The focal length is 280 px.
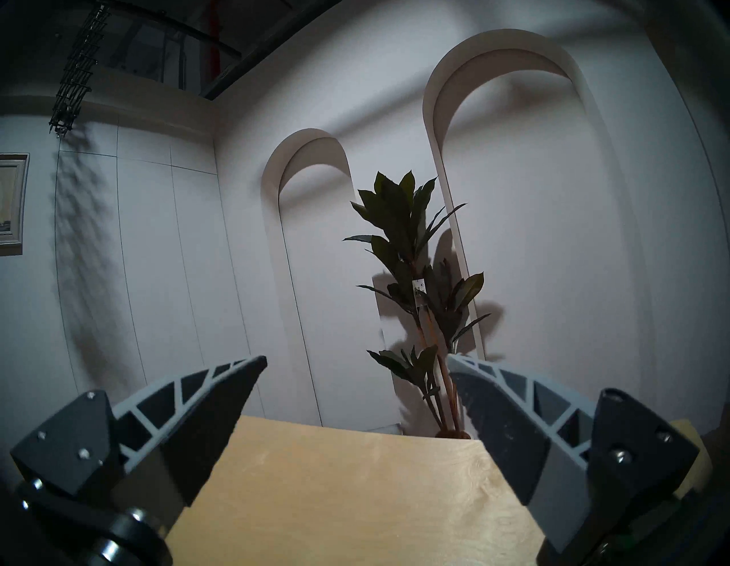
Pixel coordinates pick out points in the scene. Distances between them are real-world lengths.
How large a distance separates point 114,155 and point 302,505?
7.511 feet

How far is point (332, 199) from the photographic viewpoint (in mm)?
1907

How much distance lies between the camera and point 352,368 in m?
1.933

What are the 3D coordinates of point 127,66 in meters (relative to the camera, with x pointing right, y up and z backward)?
(-2.667, 2.479, -2.383)

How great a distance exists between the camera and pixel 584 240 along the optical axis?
3.969 ft

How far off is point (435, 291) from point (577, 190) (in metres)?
0.864

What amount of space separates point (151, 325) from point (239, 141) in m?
1.529

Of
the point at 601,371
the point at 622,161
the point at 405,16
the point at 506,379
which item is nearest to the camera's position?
the point at 506,379

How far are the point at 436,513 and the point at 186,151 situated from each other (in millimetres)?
2621

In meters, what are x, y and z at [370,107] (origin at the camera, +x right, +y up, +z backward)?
(0.071, 1.001, -1.525)

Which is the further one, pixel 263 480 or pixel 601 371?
pixel 601 371

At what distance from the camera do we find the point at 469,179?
4.833ft

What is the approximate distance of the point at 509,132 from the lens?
1344mm

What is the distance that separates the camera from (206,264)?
79.59 inches

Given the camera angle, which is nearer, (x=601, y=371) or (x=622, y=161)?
(x=622, y=161)

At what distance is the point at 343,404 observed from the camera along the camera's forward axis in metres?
2.008

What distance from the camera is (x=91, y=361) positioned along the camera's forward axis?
4.284 feet

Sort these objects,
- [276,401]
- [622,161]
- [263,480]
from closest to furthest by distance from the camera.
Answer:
[263,480] < [622,161] < [276,401]

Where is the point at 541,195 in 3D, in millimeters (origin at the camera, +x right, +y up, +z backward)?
(917, 431, -1297)

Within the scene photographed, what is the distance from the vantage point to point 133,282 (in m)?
1.583

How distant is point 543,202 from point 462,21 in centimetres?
105.2

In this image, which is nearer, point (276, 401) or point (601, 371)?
point (601, 371)

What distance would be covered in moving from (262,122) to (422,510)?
92.78 inches
